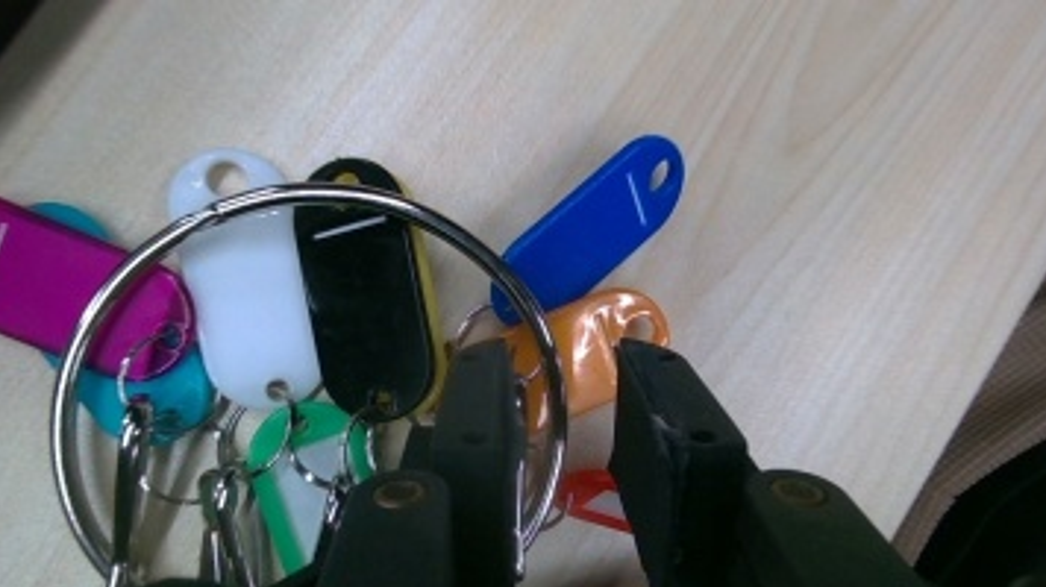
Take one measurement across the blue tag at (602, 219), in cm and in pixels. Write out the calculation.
True size ≈ 1.5 cm
Endpoints: (577, 191), (630, 250)
Apparent size = √((630 − 577)² + (250 − 191)²) = 79 px
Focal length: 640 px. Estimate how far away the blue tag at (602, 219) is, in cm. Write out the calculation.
Distance = focal length × true size ÷ apparent size = 640 × 1.5 ÷ 79 = 12.2 cm
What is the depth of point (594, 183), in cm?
11.7
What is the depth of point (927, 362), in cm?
14.5
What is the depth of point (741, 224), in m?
0.137
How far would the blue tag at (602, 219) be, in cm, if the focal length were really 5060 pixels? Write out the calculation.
Distance = focal length × true size ÷ apparent size = 5060 × 1.5 ÷ 79 = 96.1 cm
